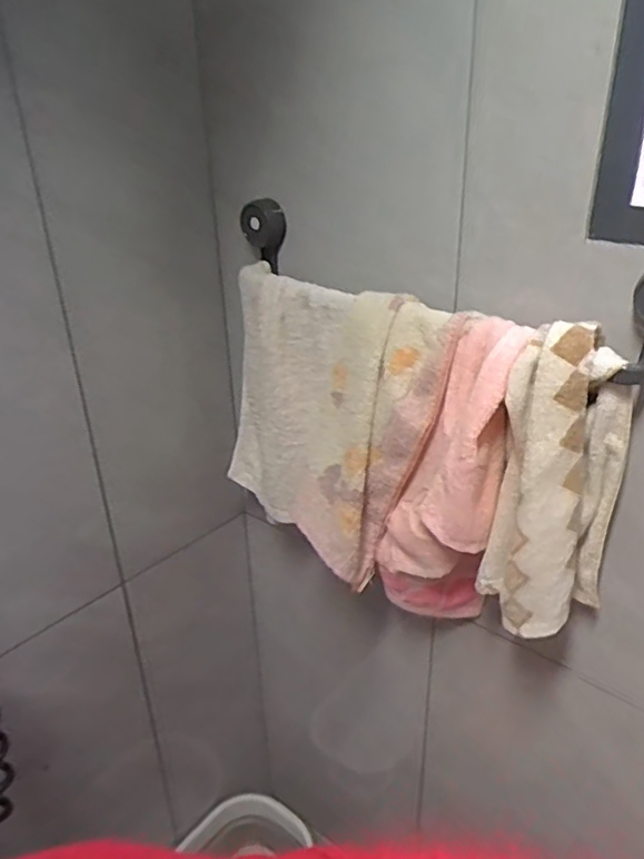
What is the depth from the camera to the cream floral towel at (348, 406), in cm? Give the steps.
Edges: (423, 303), (335, 575)
Actual size parallel to the image plane: about 35.8 cm
Size in the image = sqrt((423 - 335)^2 + (575 - 303)^2) = 286 px
Focal length: about 640 px
Distance from the camera = focal length * actual size / size in the image = 640 * 35.8 / 286 = 80.1 cm
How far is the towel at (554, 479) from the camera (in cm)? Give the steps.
Edges: (582, 322), (532, 640)
Actual size parallel to the image plane: about 32.6 cm
Size in the image = sqrt((582 - 532)^2 + (640 - 322)^2) = 322 px
Distance from the camera = focal length * actual size / size in the image = 640 * 32.6 / 322 = 64.8 cm
